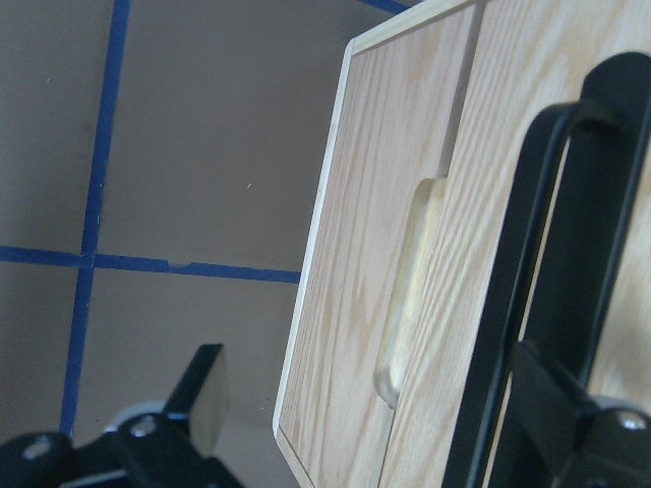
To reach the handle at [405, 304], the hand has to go right.
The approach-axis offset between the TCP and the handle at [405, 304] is 10.4 cm.
